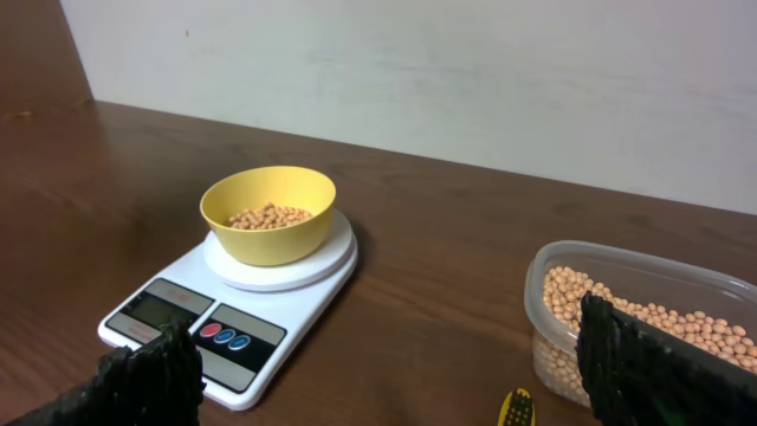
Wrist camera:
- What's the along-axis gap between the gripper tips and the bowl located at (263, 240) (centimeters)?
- 19.3 centimeters ahead.
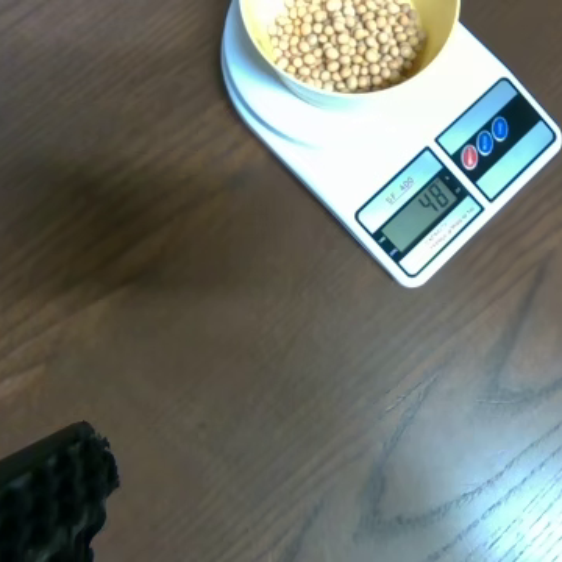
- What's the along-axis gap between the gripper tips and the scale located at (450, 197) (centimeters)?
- 24.9 centimeters ahead.
